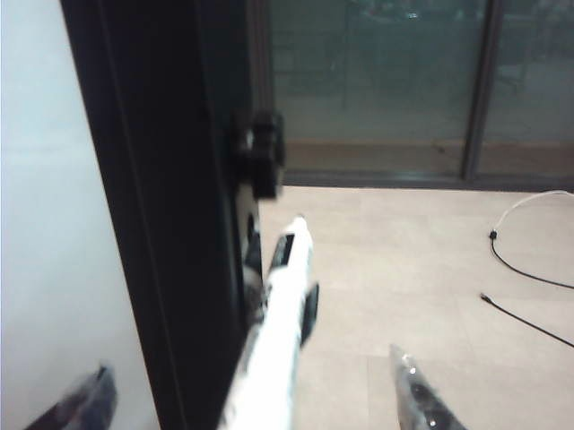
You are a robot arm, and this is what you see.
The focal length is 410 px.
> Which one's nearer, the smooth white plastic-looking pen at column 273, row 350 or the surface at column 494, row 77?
The smooth white plastic-looking pen at column 273, row 350
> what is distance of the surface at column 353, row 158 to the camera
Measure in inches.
86.0 inches
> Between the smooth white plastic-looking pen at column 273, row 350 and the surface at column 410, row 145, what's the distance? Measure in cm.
216.2 centimetres
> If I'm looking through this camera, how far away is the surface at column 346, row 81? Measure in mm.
1999 millimetres
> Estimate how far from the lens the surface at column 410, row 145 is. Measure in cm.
213.8 centimetres
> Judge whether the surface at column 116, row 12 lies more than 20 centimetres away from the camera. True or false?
False
